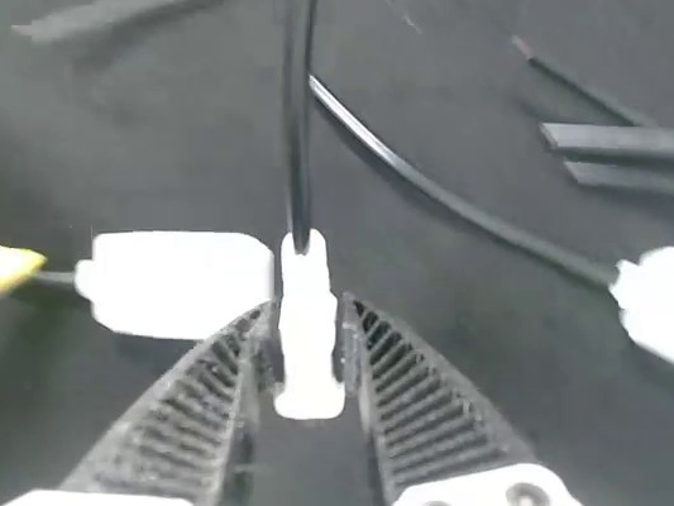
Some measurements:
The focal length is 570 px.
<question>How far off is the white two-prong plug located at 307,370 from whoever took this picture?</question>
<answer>126 mm</answer>
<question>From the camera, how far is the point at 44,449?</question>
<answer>190 mm</answer>
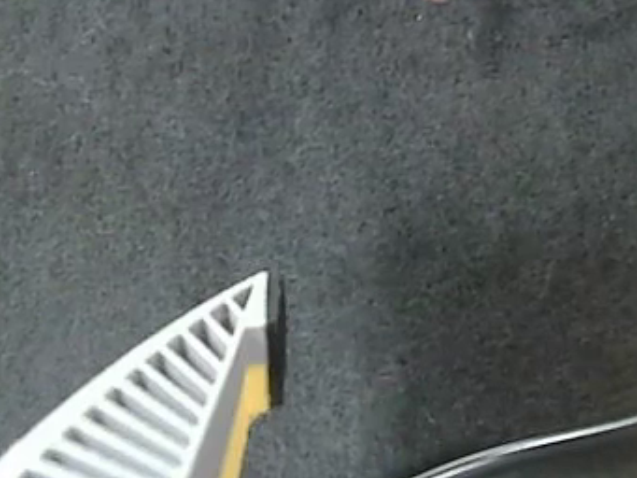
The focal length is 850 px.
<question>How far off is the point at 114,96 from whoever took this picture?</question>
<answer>163 mm</answer>
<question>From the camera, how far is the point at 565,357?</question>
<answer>141 mm</answer>
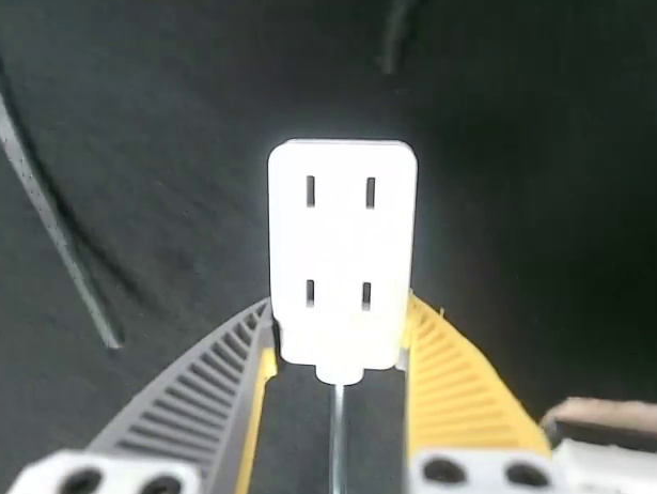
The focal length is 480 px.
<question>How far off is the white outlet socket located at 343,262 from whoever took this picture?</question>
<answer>112 mm</answer>
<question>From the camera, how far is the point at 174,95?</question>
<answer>156 mm</answer>
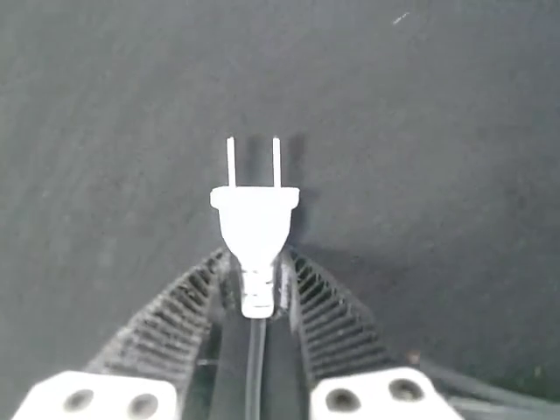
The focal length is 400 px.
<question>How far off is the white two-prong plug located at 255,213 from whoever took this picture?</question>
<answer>107 mm</answer>
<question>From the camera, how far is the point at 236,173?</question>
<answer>118 mm</answer>
